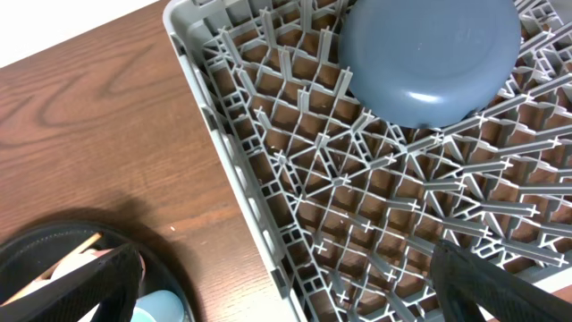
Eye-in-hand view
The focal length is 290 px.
quick one: x, y, z of the light-blue cup from the camera in mm? axes x right, y down, z forward.
(-143, 169, 328)
